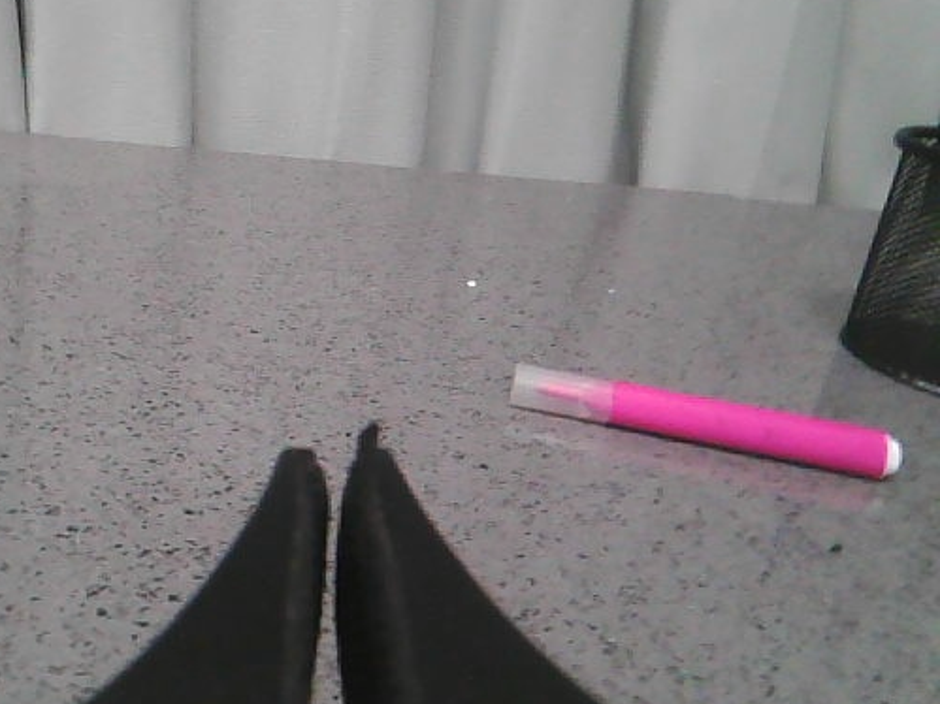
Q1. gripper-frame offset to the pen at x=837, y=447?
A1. 17.3 centimeters to the right; 10.4 centimeters down; 17.7 centimeters forward

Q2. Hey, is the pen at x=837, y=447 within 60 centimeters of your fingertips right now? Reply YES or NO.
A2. YES

